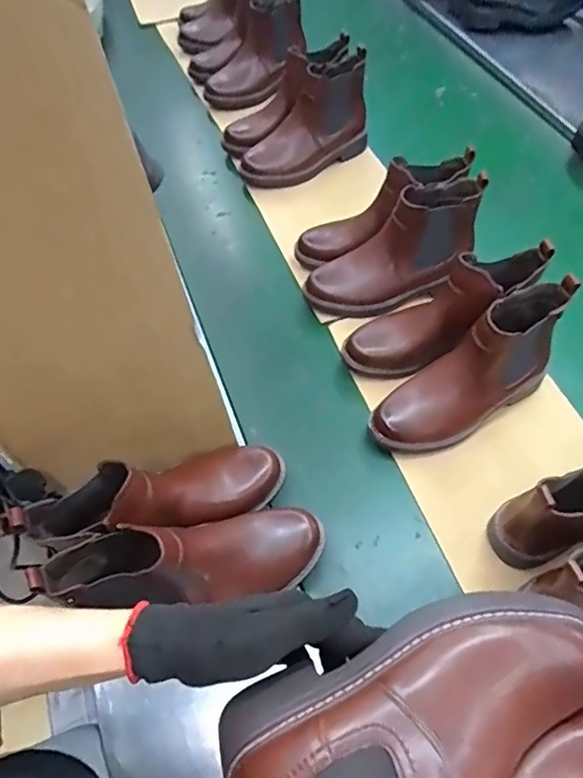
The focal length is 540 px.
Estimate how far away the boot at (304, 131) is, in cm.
98.3
